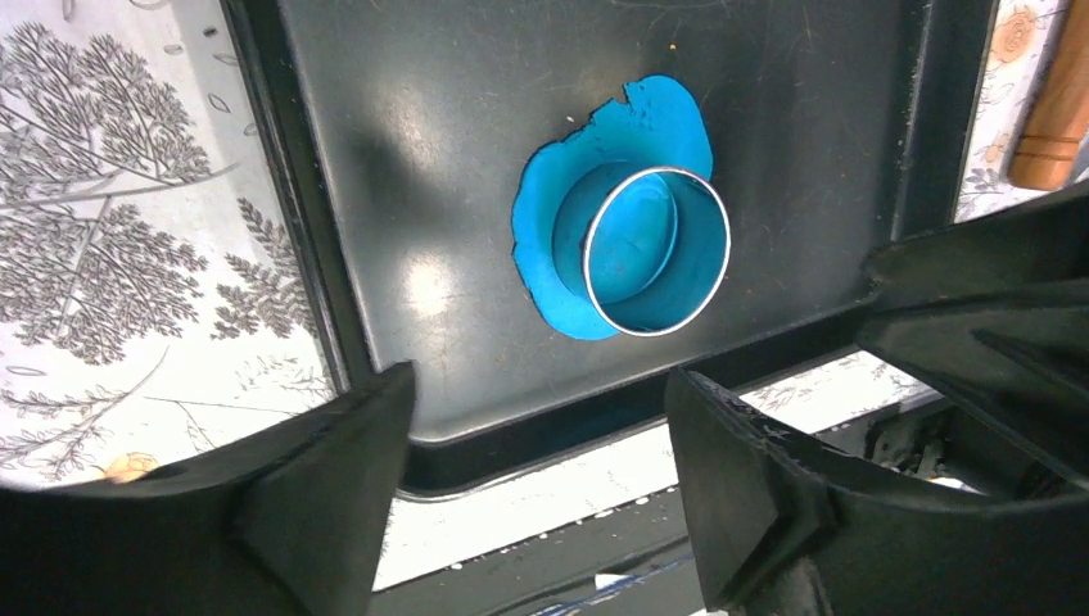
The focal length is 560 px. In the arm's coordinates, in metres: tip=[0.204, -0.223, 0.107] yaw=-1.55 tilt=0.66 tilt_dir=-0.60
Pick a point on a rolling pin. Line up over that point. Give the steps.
Rolling pin: pixel (1045, 153)
Where the gripper would land: (440, 278)
Offset right in the image ≈ 0.379 m
Offset up in the image ≈ 0.043 m
Image right, in the arm's axes = (cos(yaw), sin(yaw)) = (cos(-1.55), sin(-1.55)) = (0.021, -1.000)
Image up, in the arm's axes = (-sin(yaw), cos(yaw)) = (1.000, 0.021)
Move = offset right · image right + offset up · image up = 0.379 · (0.021, -1.000) + 0.043 · (1.000, 0.021) = (0.051, -0.378) m
Target = tip + move = (0.204, -0.223) + (0.051, -0.378) = (0.255, -0.601) m
Length of the move = √(0.051² + (-0.378)²) = 0.381 m
Lined up before moving (within 0.02 m)? 0.381 ≥ 0.02, so no
